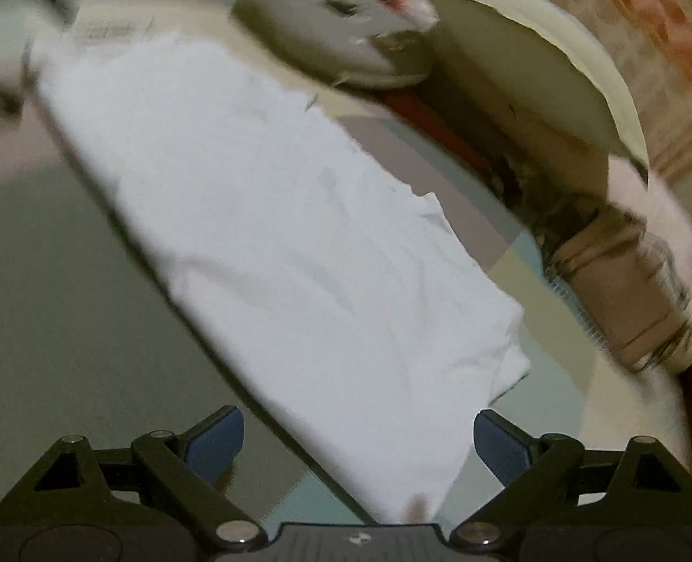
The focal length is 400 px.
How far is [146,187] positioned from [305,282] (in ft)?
0.377

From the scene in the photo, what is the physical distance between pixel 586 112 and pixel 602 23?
6.281 ft

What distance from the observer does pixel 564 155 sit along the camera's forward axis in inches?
22.90

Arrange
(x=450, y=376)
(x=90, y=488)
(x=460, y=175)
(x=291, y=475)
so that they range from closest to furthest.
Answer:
(x=90, y=488)
(x=291, y=475)
(x=450, y=376)
(x=460, y=175)

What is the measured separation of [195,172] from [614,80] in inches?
21.77

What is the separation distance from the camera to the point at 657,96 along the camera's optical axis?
1540mm

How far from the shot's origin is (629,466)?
66mm

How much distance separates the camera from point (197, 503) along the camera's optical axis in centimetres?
6.1

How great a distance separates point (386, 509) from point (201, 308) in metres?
0.131

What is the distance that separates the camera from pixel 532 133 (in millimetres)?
598

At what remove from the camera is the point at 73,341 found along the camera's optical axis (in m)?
0.147

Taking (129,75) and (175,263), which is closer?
(175,263)

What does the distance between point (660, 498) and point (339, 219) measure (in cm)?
26.9

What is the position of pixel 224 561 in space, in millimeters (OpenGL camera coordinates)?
(-18, -40, -47)

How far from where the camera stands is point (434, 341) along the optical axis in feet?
0.927

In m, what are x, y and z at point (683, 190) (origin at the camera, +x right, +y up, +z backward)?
(1.837, 0.558, -1.646)

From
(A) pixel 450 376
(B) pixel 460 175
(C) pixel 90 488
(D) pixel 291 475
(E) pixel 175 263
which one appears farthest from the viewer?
(B) pixel 460 175

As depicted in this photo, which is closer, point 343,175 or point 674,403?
point 343,175

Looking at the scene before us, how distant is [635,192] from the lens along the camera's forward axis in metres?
0.571

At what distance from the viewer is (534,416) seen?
291mm

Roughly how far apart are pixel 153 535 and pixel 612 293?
0.588 m

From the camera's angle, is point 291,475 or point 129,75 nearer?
point 291,475

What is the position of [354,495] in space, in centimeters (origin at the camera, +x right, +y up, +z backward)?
(0.3, -9.7, -16.7)
